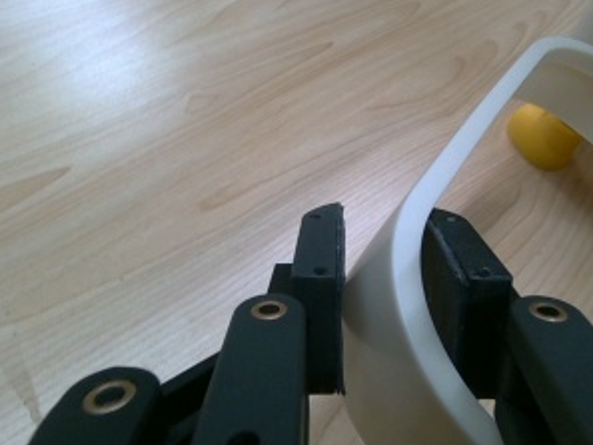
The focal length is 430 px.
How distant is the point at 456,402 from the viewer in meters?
0.070

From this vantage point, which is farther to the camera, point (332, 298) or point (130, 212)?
point (130, 212)

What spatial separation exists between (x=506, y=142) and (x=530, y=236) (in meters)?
0.068

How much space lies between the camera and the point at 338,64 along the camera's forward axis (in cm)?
27.4

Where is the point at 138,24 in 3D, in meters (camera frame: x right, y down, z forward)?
(-0.094, -0.119, 0.270)

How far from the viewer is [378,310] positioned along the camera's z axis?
84 mm

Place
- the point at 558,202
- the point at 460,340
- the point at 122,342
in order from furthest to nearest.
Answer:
the point at 558,202 → the point at 122,342 → the point at 460,340

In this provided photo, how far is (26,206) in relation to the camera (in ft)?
0.650

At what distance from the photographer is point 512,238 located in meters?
0.219

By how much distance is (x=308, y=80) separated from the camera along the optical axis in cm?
26.3

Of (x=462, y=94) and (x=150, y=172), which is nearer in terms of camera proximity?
(x=150, y=172)

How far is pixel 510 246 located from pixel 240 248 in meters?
0.138

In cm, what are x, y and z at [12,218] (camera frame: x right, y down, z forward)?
(-11.8, -0.2, 19.5)

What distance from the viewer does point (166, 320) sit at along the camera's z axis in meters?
0.179

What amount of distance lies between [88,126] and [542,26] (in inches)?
13.63

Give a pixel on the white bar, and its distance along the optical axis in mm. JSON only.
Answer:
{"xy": [400, 308], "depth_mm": 79}

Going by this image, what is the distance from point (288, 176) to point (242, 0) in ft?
0.494

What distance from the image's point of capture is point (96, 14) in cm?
27.0
